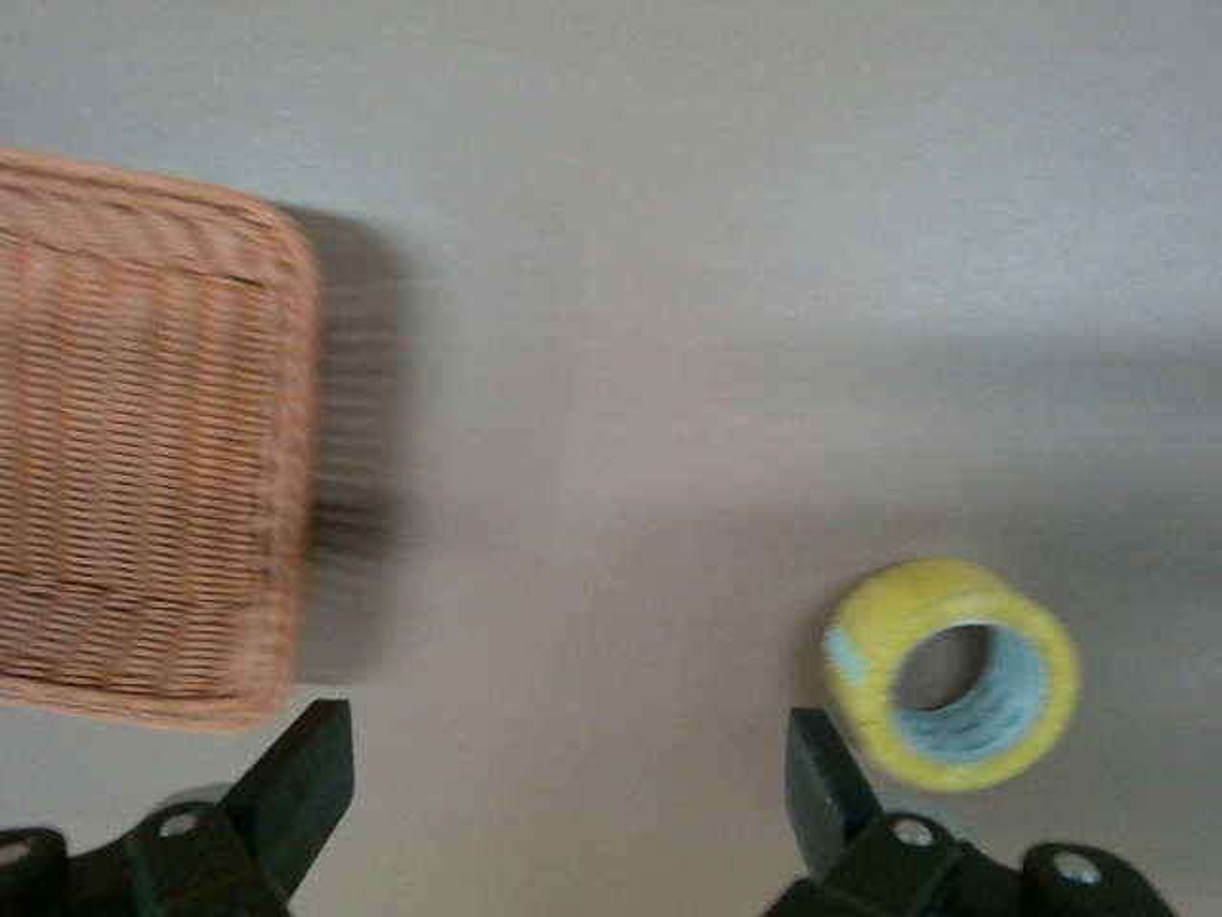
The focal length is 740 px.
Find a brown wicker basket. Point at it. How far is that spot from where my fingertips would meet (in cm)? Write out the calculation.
Where the fingertips would meet: pixel (570, 746), depth: about 16.4 cm
Brown wicker basket: pixel (144, 440), depth: about 37.1 cm
Forward = object depth - fingertip depth = 37.1 - 16.4 = 20.7 cm
Right of the fingertips: about -22.9 cm
Down from the fingertips: about -7.6 cm
Straight-line distance = sqrt(forward^2 + right^2 + down^2) = sqrt(20.7^2 + (-22.9)^2 + (-7.6)^2) = 31.8 cm
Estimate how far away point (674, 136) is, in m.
0.350
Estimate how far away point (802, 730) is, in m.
0.139
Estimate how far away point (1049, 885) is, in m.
0.093
